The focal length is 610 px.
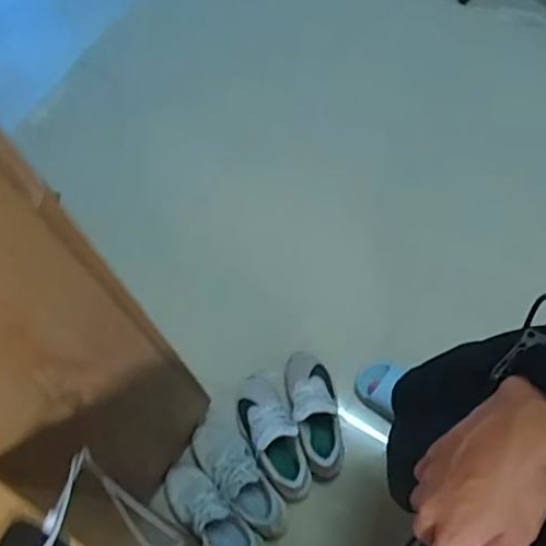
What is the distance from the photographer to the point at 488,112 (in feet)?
6.26

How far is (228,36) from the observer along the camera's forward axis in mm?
1901

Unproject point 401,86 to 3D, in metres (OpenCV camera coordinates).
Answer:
(0.402, -0.583, 1.950)

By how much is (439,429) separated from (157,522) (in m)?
0.35

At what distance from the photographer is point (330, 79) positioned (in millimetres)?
1948

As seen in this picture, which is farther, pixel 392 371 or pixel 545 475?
pixel 392 371

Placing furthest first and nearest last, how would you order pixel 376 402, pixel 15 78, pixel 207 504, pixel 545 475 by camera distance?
pixel 15 78, pixel 376 402, pixel 207 504, pixel 545 475

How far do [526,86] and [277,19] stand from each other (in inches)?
30.54

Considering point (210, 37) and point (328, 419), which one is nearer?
point (328, 419)

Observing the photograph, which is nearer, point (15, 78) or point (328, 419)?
point (328, 419)

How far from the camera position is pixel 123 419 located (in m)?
1.17

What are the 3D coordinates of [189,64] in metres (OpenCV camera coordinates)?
(-0.256, -0.640, 1.900)

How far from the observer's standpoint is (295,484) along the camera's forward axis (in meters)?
1.18

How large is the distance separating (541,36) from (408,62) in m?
0.37

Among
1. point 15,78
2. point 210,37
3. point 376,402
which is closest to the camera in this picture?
point 376,402

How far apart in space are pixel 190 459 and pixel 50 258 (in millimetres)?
816

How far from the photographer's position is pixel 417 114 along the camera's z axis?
1970 mm

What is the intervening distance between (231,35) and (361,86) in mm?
435

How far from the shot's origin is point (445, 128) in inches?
77.41

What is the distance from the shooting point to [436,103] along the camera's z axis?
1947 millimetres

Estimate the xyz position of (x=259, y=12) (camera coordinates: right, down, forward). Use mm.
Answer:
(-40, -791, 1896)

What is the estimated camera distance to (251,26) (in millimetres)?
1901

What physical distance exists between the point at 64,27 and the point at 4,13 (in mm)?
199
